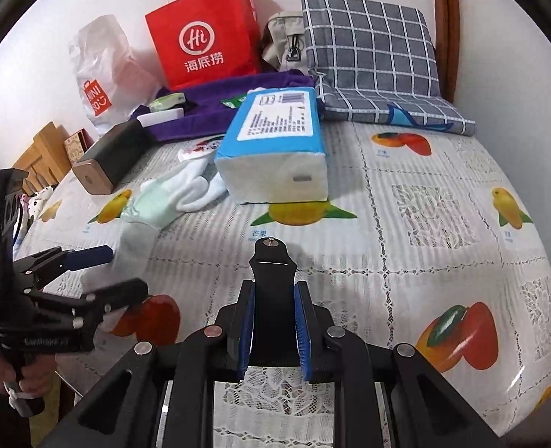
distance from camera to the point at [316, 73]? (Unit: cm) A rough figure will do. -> Around 34 cm
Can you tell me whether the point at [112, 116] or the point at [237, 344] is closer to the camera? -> The point at [237, 344]
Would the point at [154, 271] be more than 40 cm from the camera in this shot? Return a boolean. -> False
